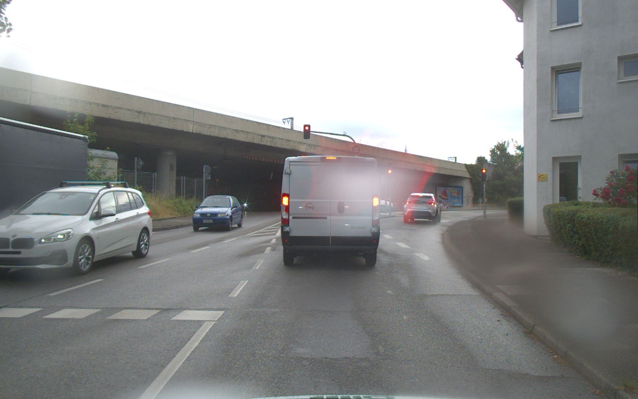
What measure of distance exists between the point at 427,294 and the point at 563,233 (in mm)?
7026

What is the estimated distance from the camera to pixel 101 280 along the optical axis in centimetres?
903

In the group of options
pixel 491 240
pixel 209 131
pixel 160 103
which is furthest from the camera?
pixel 209 131

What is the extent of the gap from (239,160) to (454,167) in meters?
34.1

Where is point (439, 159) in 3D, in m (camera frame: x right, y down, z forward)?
(14.84, -4.50, 69.37)

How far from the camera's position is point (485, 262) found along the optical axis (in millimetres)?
11113

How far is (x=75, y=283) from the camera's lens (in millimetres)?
9370

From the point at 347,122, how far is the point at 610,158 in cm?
2622

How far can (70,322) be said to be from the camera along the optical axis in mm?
6278

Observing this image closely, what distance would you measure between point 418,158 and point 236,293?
5944cm

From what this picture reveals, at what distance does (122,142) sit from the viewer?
39.7 meters

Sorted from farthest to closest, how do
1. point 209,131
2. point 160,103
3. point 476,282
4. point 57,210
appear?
point 209,131
point 160,103
point 57,210
point 476,282

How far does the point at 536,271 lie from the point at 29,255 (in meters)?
9.12

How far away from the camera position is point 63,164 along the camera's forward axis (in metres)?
16.1

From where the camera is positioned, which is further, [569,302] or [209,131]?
[209,131]

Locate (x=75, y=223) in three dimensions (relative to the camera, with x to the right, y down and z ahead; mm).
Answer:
(-4658, 488, 10037)

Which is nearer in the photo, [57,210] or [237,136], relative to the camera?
[57,210]

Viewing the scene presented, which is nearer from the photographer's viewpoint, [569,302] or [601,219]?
[569,302]

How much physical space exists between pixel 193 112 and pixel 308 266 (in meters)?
31.3

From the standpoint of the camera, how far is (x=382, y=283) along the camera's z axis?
8983 millimetres

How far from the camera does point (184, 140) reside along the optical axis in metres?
42.3

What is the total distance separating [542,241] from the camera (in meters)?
15.3

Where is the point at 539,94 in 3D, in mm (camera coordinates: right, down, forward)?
(6880, -3109, 17187)
